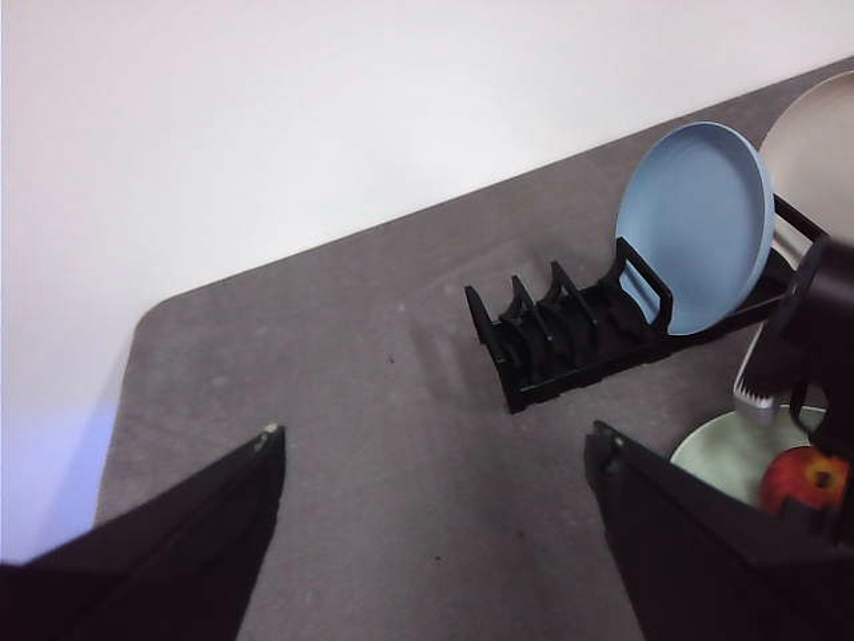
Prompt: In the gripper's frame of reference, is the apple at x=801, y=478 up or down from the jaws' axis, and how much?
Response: Down by 0.192 m

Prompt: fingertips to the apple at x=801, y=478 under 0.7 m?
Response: Yes

